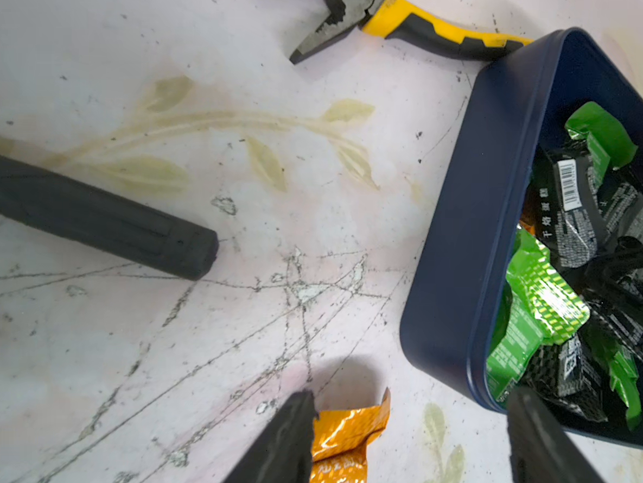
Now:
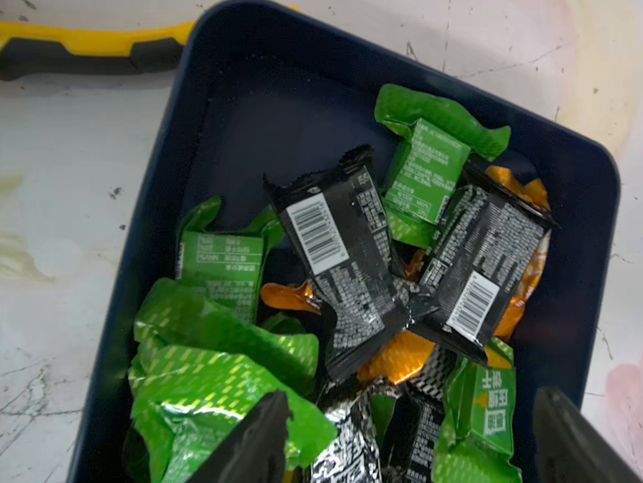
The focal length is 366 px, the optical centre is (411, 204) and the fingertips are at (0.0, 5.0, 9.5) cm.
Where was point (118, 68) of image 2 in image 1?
[442, 50]
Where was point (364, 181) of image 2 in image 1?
[591, 160]
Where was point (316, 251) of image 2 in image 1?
[567, 195]
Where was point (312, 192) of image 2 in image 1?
[567, 157]
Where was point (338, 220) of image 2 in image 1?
[578, 180]
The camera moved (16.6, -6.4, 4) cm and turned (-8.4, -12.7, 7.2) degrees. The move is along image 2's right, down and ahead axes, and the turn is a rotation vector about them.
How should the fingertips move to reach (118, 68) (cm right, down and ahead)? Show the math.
In image 1: (442, 50)
Lens distortion: small
Without the rotation = (442, 50) rotated by (8.4, 12.7, -7.2) degrees = (506, -35)
Shift in x = 506 - 118 = 388 px
Pixels from centre = 506 - 411 = 95 px
Depth = (focal length * move right - pixels from centre * move ahead) / shift = (366 * 16.6 - 95 * 4) / 388 = (6075.6 - 380) / 388 = 5695.6 / 388 = 14.7 cm
Right of the camera: about -11.8 cm
Down from the camera: about -5.1 cm
Offset = (right, down, depth) - fingertips = (-11.8, -5.1, 14.7) - (0.0, 5.0, 9.5) = (-11.8, -10.1, 5.2) cm
Between the fingers? no
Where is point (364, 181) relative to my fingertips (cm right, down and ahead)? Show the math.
In image 1: (591, 160)
Lens distortion: small
Without the rotation = (591, 160) rotated by (8.4, 12.7, -7.2) degrees = (703, 60)
Shift in x = 703 - 364 = 339 px
Pixels from centre = 703 - 411 = 292 px
Depth = (focal length * move right - pixels from centre * move ahead) / shift = (366 * 16.6 - 292 * 4) / 339 = (6075.6 - 1168) / 339 = 4907.6 / 339 = 14.5 cm
Right of the camera = (x - centre x) * depth / focal length = (364 - 411) * 14.5 / 366 = -1.9 cm
Down from the camera = (y - centre y) * depth / focal length = (181 - 204) * 14.5 / 366 = -0.9 cm
Offset = (right, down, depth) - fingertips = (-1.9, -0.9, 14.5) - (0.0, 5.0, 9.5) = (-1.9, -5.9, 5.0) cm
Between the fingers? no
